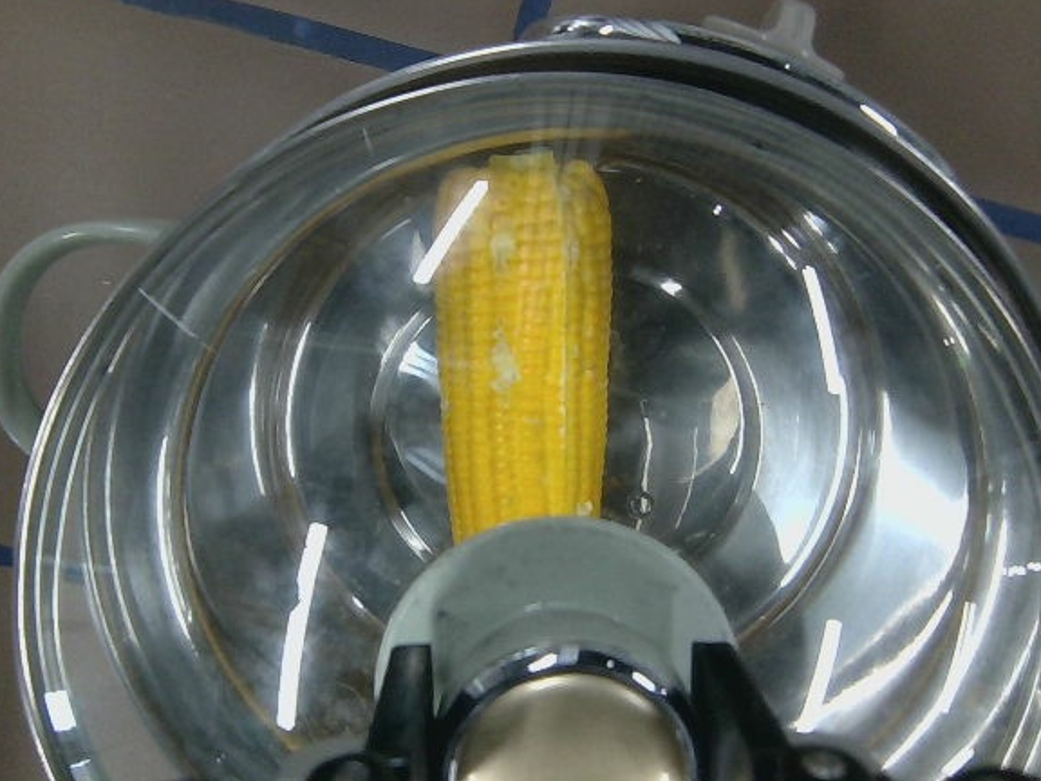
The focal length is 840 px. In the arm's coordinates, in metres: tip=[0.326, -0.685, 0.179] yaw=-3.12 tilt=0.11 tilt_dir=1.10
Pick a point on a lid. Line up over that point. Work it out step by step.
Lid: pixel (839, 431)
Going straight down, the gripper lands at: (560, 689)
Offset right in the image ≈ 0.088 m
Offset up in the image ≈ 0.020 m
Image right, in the arm's axes = (cos(yaw), sin(yaw)) = (cos(-3.12), sin(-3.12)) = (-1.000, -0.022)
Image up, in the arm's axes = (-sin(yaw), cos(yaw)) = (0.022, -1.000)
Move = offset right · image right + offset up · image up = 0.088 · (-1.000, -0.022) + 0.020 · (0.022, -1.000) = (-0.088, -0.022) m
New position = tip + move = (0.326, -0.685) + (-0.088, -0.022) = (0.238, -0.707) m
Length of the move = √((-0.088)² + (-0.022)²) = 0.091 m
Lined up to begin with (within 0.02 m)? 0.091 ≥ 0.02, so no
